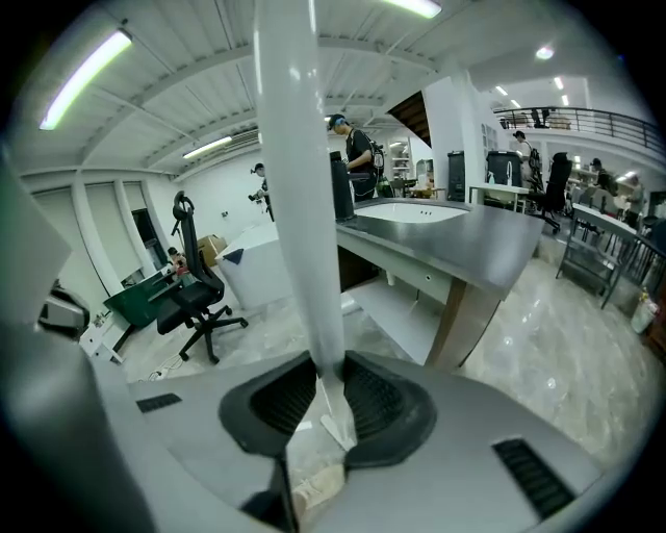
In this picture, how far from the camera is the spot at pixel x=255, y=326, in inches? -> about 47.8 inches
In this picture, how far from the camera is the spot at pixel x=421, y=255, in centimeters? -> about 18.6 centimeters
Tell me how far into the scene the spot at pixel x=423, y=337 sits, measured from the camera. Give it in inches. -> about 24.6 inches
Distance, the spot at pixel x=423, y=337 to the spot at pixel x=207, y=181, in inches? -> about 208.2 inches
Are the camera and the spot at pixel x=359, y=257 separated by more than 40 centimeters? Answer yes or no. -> yes
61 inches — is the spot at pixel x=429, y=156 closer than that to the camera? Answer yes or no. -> no
